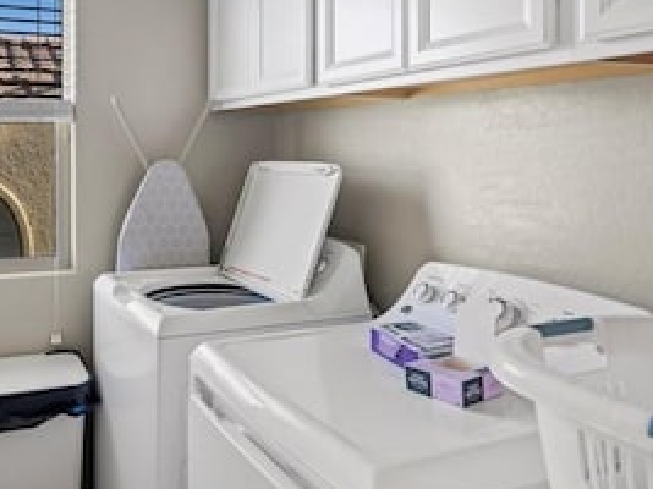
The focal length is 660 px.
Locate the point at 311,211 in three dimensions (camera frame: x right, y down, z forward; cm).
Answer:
(-6, -11, 210)

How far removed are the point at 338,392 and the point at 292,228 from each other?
896mm

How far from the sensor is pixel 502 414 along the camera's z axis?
1.29 meters

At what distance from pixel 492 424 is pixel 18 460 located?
4.97 ft

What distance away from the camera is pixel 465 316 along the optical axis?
60.1 inches

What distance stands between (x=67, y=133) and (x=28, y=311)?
0.66 m

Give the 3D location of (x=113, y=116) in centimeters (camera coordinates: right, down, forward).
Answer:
(-79, -47, 231)

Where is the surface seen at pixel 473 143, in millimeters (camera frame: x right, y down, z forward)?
(370, -282, 1860)

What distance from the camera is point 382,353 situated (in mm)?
1522

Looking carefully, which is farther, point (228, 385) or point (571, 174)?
point (571, 174)

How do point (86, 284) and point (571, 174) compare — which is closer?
point (571, 174)

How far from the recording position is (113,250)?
7.85 ft

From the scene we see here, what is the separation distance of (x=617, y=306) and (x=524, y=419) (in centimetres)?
37

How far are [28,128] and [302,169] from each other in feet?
3.39

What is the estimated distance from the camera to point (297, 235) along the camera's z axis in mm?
2117

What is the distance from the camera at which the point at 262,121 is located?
8.76 feet

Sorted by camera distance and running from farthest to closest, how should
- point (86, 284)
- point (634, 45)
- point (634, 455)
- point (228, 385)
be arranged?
point (86, 284)
point (228, 385)
point (634, 45)
point (634, 455)

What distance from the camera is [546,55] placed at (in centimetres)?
125

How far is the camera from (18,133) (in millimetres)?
2257

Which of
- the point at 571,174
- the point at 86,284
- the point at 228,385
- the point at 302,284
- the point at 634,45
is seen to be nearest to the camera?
the point at 634,45

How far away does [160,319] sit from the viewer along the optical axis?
68.0 inches

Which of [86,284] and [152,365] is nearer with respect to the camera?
[152,365]

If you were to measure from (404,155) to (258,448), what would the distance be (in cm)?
108
